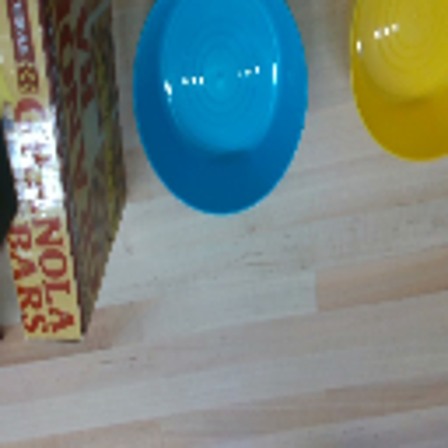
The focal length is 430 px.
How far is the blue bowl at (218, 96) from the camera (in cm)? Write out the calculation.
True size ≈ 12.1 cm
Edges: (134, 106), (306, 106)
Size in the image = 306 - 134 = 172 px
Distance from the camera = focal length * true size / size in the image = 430 * 12.1 / 172 = 30.2 cm
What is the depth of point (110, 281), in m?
0.395
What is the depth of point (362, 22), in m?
0.316
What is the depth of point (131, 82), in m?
0.330
